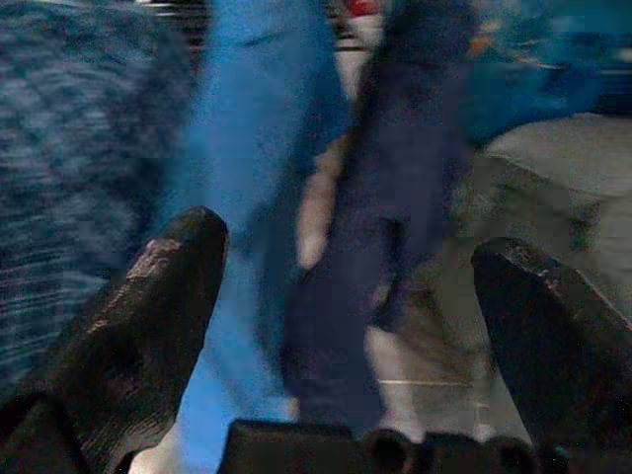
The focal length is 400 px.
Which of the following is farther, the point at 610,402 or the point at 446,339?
the point at 446,339

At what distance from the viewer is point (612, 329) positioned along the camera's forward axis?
6.3cm

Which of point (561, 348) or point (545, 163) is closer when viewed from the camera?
point (561, 348)

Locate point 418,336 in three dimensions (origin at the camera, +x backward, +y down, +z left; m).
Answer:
(-0.931, 0.247, -0.237)

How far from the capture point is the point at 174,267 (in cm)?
7.3

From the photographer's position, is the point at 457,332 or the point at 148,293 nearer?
the point at 148,293

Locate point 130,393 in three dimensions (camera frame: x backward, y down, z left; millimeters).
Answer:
(-63, 26, 29)

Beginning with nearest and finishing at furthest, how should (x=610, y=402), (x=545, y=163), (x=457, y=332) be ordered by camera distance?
1. (x=610, y=402)
2. (x=545, y=163)
3. (x=457, y=332)

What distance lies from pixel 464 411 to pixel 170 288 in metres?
0.90

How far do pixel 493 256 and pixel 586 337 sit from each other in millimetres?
31

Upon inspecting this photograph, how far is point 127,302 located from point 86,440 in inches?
0.81

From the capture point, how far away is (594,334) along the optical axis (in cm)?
6.3

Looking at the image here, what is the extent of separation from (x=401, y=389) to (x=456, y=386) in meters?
0.12

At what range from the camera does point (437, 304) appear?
0.89 metres

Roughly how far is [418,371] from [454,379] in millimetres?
79

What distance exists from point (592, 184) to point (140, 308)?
572 millimetres

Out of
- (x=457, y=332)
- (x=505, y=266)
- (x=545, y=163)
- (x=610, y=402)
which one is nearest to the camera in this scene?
(x=610, y=402)

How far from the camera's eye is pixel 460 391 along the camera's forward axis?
0.84 m

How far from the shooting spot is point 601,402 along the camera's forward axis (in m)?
0.06

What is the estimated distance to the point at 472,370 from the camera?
841mm

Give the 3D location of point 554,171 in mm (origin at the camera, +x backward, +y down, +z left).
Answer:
(-528, -79, -316)

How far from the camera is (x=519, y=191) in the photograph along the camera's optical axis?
56.5 centimetres

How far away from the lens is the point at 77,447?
0.06 metres
